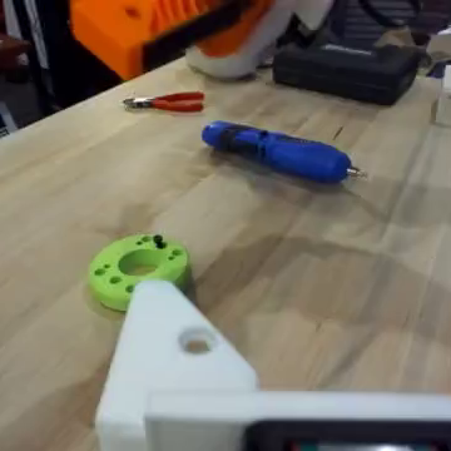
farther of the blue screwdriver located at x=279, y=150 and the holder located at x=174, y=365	the blue screwdriver
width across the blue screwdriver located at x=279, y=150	47mm
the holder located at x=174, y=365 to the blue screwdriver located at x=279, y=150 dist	455mm
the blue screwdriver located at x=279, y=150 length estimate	220mm
